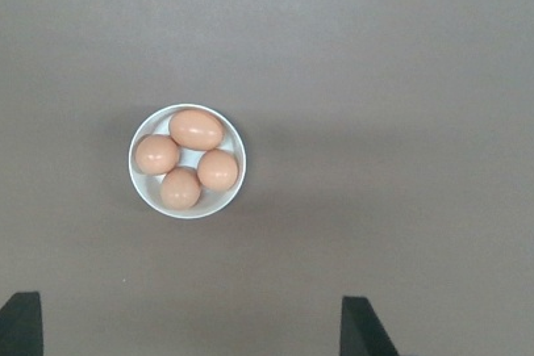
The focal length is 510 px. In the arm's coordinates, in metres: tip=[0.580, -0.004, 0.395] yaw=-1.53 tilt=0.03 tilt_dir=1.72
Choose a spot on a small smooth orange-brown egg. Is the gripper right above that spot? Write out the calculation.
Small smooth orange-brown egg: pixel (218, 166)
Spot straight below the gripper: (225, 137)
Error right in the image: about -0.006 m
Error up in the image: about -0.026 m
Image right, in the arm's axes = (cos(yaw), sin(yaw)) = (cos(-1.53), sin(-1.53)) = (0.041, -0.999)
Image up, in the arm's axes = (-sin(yaw), cos(yaw)) = (0.999, 0.041)
Move = error right * image right + error up * image up = -0.006 * (0.041, -0.999) + (-0.026) * (0.999, 0.041) = (-0.026, 0.005) m
Goal = tip + move = (0.580, -0.004) + (-0.026, 0.005) = (0.554, 0.001) m
Distance to move = sqrt((-0.026)^2 + 0.005^2) = 0.026 m
Lined up (within 0.02 m)? 0.026 >= 0.02, so no
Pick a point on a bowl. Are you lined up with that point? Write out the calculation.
Bowl: pixel (149, 185)
Spot straight below the gripper: (225, 137)
Error right in the image: about -0.080 m
Error up in the image: about -0.049 m
Image right, in the arm's axes = (cos(yaw), sin(yaw)) = (cos(-1.53), sin(-1.53)) = (0.041, -0.999)
Image up, in the arm's axes = (-sin(yaw), cos(yaw)) = (0.999, 0.041)
Move = error right * image right + error up * image up = -0.080 * (0.041, -0.999) + (-0.049) * (0.999, 0.041) = (-0.052, 0.078) m
Goal = tip + move = (0.580, -0.004) + (-0.052, 0.078) = (0.528, 0.074) m
Distance to move = sqrt((-0.052)^2 + 0.078^2) = 0.094 m
Lined up (within 0.02 m)? 0.094 >= 0.02, so no
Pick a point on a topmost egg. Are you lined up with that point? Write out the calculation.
Topmost egg: pixel (195, 128)
Spot straight below the gripper: (225, 137)
Error right in the image: about -0.028 m
Error up in the image: about 0.013 m
Image right, in the arm's axes = (cos(yaw), sin(yaw)) = (cos(-1.53), sin(-1.53)) = (0.041, -0.999)
Image up, in the arm's axes = (-sin(yaw), cos(yaw)) = (0.999, 0.041)
Move = error right * image right + error up * image up = -0.028 * (0.041, -0.999) + 0.013 * (0.999, 0.041) = (0.012, 0.029) m
Goal = tip + move = (0.580, -0.004) + (0.012, 0.029) = (0.592, 0.025) m
Distance to move = sqrt(0.012^2 + 0.029^2) = 0.031 m
Lined up (within 0.02 m)? 0.031 >= 0.02, so no
